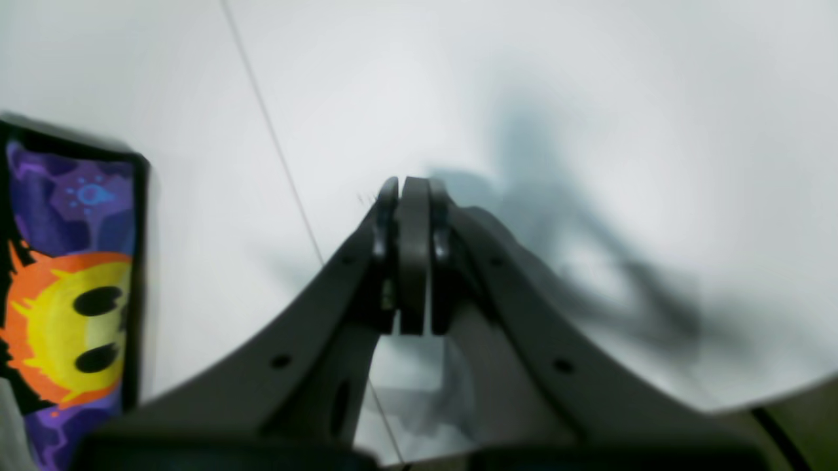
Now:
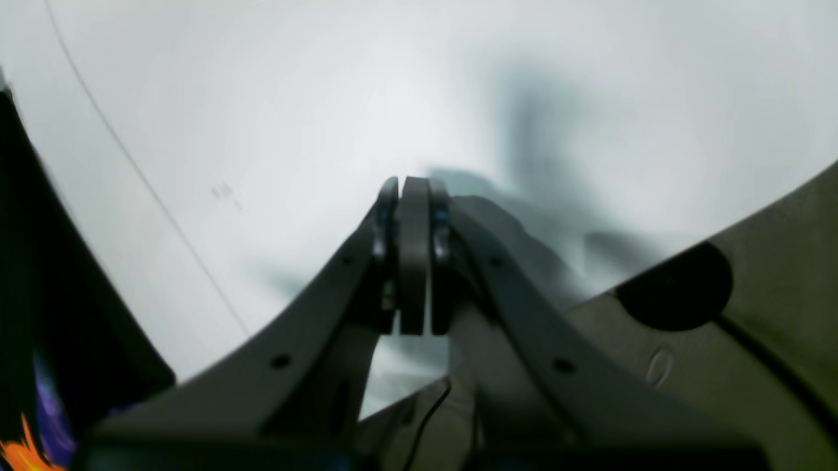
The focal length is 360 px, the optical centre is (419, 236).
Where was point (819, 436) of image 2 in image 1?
out of view
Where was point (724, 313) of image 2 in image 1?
hidden
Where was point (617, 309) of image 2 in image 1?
hidden
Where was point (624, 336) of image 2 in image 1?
hidden
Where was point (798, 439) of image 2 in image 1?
out of view
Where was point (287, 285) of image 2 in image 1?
hidden
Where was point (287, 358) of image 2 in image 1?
on the gripper
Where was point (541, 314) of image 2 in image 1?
on the gripper
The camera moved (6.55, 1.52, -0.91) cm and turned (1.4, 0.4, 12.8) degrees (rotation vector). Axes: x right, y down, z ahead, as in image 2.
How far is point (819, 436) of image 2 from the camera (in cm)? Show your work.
In image 1: out of view, so can't triangulate
Estimated depth ≈ 74.8 cm
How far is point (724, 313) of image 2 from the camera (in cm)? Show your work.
In image 1: hidden, so can't triangulate
Estimated depth ≈ 75.7 cm
